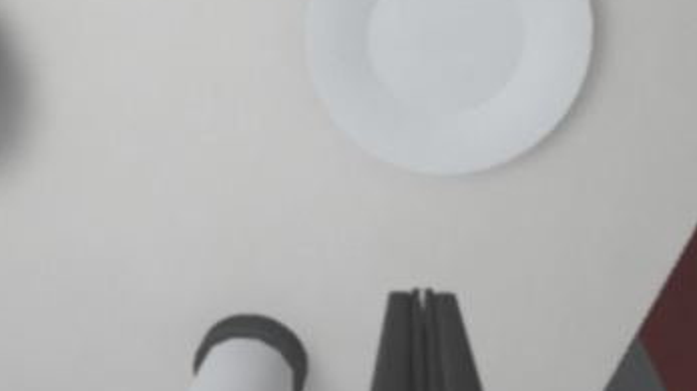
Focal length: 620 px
Operator: Quick one: is the plate @ (448, 33) leftward of the tool tip? (yes/no)
Robot: No
Operator: how far is the plate @ (448, 33) in front of gripper along the direction its pointing
Robot: ~28 cm
Operator: Project the fingertip-to-pixel (579, 181) vector onto the approach axis: how long is it?
Robot: ~25 cm
Operator: Would you say pixel (689, 55) is left or right of the gripper?
Robot: Right
Operator: How far ahead along the tool axis is pixel (689, 55) from the TCP?
Robot: ~27 cm
Operator: side-to-side offset of pixel (579, 181) from fingertips
Robot: 13 cm right
